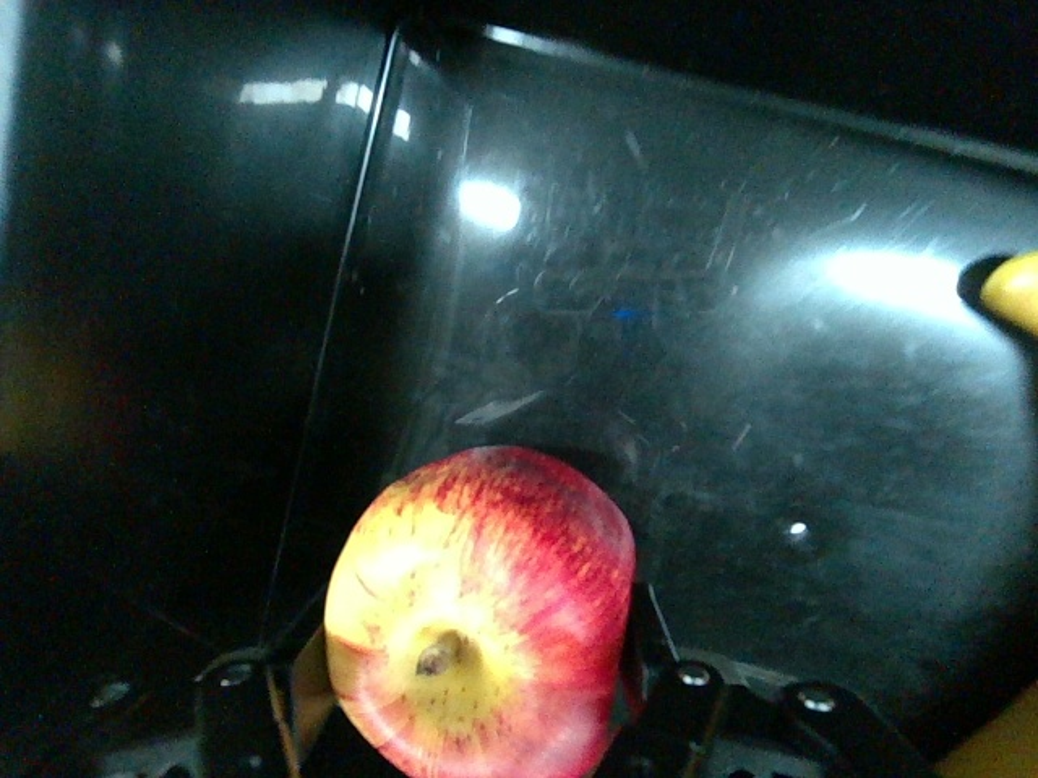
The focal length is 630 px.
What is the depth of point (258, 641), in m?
0.214
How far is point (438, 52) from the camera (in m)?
0.173
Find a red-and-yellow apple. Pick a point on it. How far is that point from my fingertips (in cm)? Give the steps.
Where the fingertips would meet: pixel (484, 633), depth ≈ 16.4 cm
Red-and-yellow apple: pixel (477, 610), depth ≈ 11.8 cm
Forward = object depth - fingertip depth = 11.8 - 16.4 = -4.6 cm
Right of the fingertips ≈ 0.2 cm
Down from the fingertips ≈ -2.2 cm
Straight-line distance = √(forward² + right² + down²) = √((-4.6)² + 0.2² + (-2.2)²) = 5.1 cm
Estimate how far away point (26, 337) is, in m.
0.101
